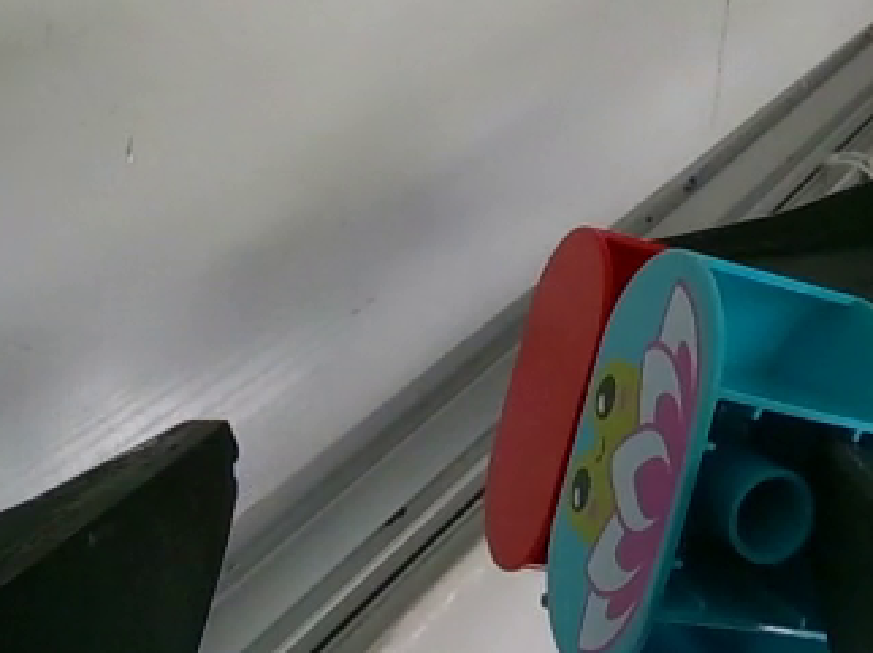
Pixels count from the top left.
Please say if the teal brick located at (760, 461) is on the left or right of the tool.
right
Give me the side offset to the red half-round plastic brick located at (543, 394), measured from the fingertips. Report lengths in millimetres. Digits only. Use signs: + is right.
+4
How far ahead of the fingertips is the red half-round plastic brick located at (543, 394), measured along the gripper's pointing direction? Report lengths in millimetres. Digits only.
34
